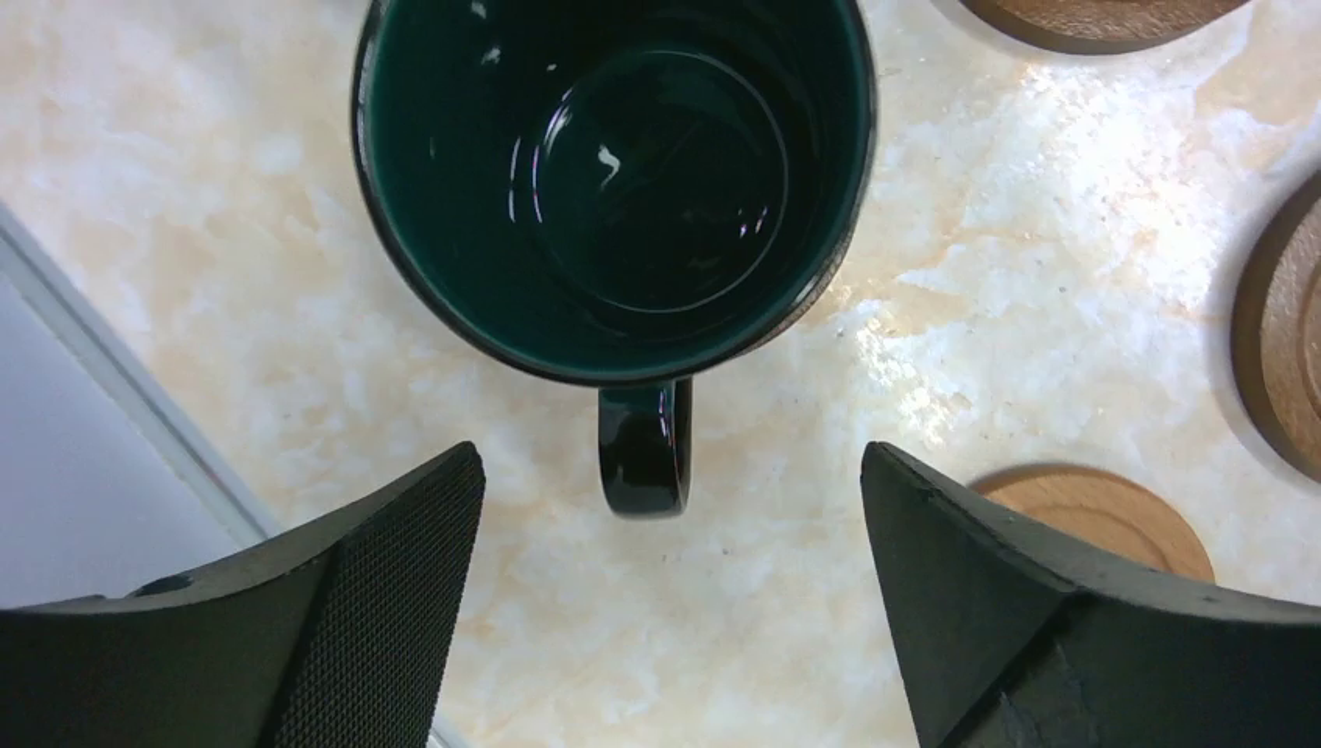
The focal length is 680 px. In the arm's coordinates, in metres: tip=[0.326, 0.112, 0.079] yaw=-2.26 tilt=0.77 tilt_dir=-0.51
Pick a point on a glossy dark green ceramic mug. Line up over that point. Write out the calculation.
Glossy dark green ceramic mug: pixel (612, 148)
Where the gripper would land: (671, 461)
Gap right in the picture: about -0.025 m
Gap up in the picture: about 0.078 m
Picture right, in the arm's axes = (cos(yaw), sin(yaw)) = (cos(-2.26), sin(-2.26)) = (-0.636, -0.772)
Picture up, in the arm's axes = (-sin(yaw), cos(yaw)) = (0.772, -0.636)
Move = gap right * picture right + gap up * picture up = -0.025 * (-0.636, -0.772) + 0.078 * (0.772, -0.636) = (0.076, -0.030) m
New position = tip + move = (0.326, 0.112) + (0.076, -0.030) = (0.402, 0.082) m
Length of the move = sqrt(0.076^2 + (-0.030)^2) = 0.082 m
Lined up before moving (within 0.02 m)? 0.082 >= 0.02, so no
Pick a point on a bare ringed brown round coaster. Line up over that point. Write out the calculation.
Bare ringed brown round coaster: pixel (1278, 303)
Where the gripper would land: (671, 461)
Gap right in the picture: about 0.156 m
Gap up in the picture: about 0.036 m
Picture right, in the arm's axes = (cos(yaw), sin(yaw)) = (cos(-2.26), sin(-2.26)) = (-0.636, -0.772)
Picture up, in the arm's axes = (-sin(yaw), cos(yaw)) = (0.772, -0.636)
Move = gap right * picture right + gap up * picture up = 0.156 * (-0.636, -0.772) + 0.036 * (0.772, -0.636) = (-0.071, -0.143) m
New position = tip + move = (0.326, 0.112) + (-0.071, -0.143) = (0.255, -0.031) m
Length of the move = sqrt((-0.071)^2 + (-0.143)^2) = 0.160 m
Lined up before moving (within 0.02 m)? 0.160 >= 0.02, so no
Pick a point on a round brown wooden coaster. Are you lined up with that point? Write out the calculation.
Round brown wooden coaster: pixel (1080, 499)
Where the gripper would land: (671, 461)
Gap right in the picture: about 0.112 m
Gap up in the picture: about -0.022 m
Picture right, in the arm's axes = (cos(yaw), sin(yaw)) = (cos(-2.26), sin(-2.26)) = (-0.636, -0.772)
Picture up, in the arm's axes = (-sin(yaw), cos(yaw)) = (0.772, -0.636)
Move = gap right * picture right + gap up * picture up = 0.112 * (-0.636, -0.772) + (-0.022) * (0.772, -0.636) = (-0.088, -0.072) m
New position = tip + move = (0.326, 0.112) + (-0.088, -0.072) = (0.238, 0.040) m
Length of the move = sqrt((-0.088)^2 + (-0.072)^2) = 0.114 m
Lined up (within 0.02 m)? 0.114 >= 0.02, so no
